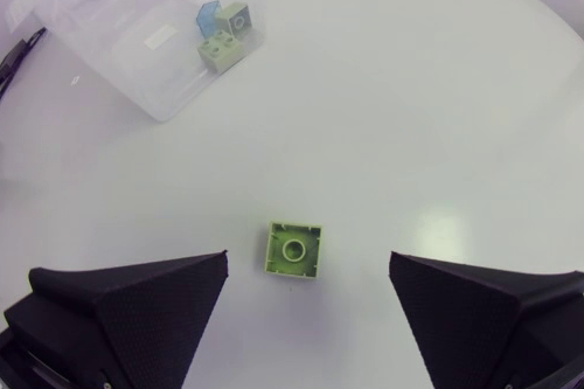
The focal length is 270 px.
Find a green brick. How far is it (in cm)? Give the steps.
Location: (292, 255)
Endpoints: (268, 247), (318, 252)
Apparent span = sqrt((318 - 268)^2 + (252 - 247)^2) = 50 px
Actual span: about 3.0 cm
Distance from the camera = focal length * actual span / apparent span = 270 * 3.0 / 50 = 16.2 cm
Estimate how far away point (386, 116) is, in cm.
20.1
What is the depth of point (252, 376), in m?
0.148
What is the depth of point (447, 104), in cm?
20.2
